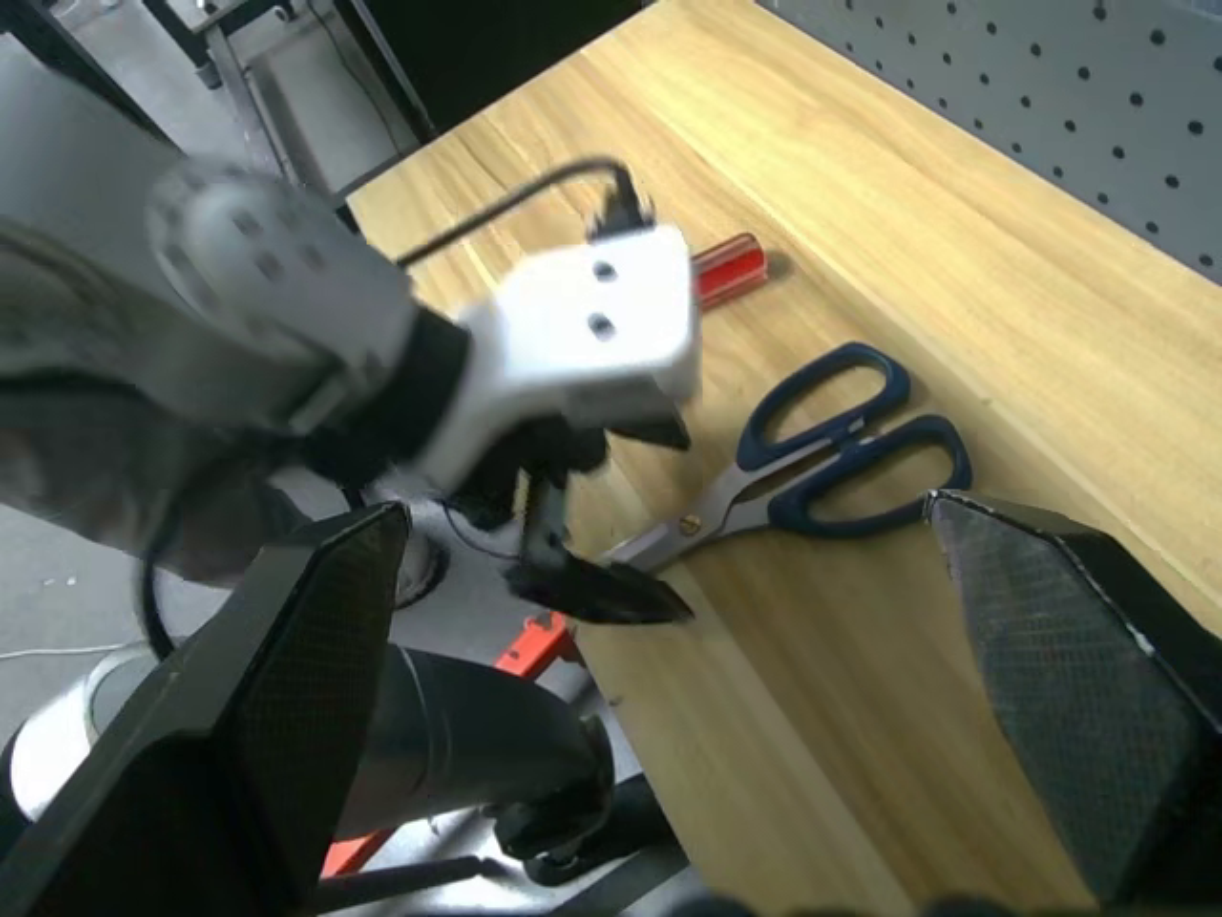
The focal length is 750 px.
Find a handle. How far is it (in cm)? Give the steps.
Position in the image: (757, 449)
Endpoints: (737, 455), (895, 361)
Size in the image = √((895 - 737)² + (455 - 361)²) = 184 px
Real size ≈ 7.6 cm
Distance = focal length × real size / size in the image = 750 × 7.6 / 184 = 31.0 cm
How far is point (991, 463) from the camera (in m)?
0.283
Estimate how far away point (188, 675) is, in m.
0.065
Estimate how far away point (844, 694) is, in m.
0.264
